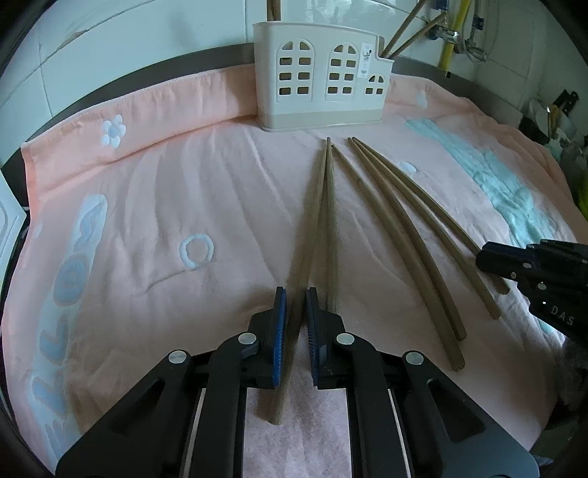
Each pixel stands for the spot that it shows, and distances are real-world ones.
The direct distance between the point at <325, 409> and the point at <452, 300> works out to 10.5 cm.
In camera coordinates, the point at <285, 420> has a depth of 8.3 cm.
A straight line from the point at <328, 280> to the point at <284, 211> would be 6.4 cm long.
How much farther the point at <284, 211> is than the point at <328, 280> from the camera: 3.6 cm.
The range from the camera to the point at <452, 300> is 12.1 cm.
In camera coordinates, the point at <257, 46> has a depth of 18.9 cm.
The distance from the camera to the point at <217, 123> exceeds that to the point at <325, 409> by 18.0 cm.
